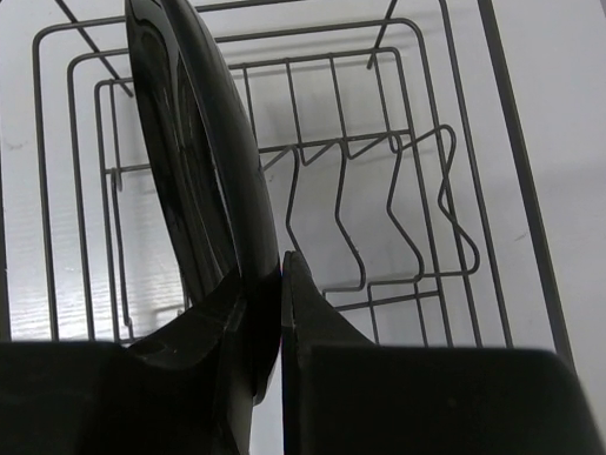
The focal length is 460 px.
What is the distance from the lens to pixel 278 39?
0.334m

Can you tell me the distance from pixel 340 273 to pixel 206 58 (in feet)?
0.744

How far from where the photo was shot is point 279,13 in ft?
1.100

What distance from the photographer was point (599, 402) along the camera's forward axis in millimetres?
324

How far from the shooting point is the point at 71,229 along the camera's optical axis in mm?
311

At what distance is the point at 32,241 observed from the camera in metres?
0.308

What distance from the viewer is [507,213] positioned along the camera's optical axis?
333 millimetres

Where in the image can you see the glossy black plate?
[198, 149]

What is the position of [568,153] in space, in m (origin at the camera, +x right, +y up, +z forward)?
(0.196, 0.055, 0.341)

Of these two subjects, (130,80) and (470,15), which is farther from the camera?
(470,15)

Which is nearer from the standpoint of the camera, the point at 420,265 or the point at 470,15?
the point at 420,265

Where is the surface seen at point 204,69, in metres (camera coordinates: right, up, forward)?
(-0.024, 0.038, 0.110)

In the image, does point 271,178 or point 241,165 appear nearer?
point 241,165

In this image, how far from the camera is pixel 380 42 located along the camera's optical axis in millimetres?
338

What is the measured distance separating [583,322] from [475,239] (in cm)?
9.4

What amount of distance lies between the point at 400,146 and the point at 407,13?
4.14 inches

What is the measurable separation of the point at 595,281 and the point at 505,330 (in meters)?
0.078

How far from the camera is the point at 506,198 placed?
334mm
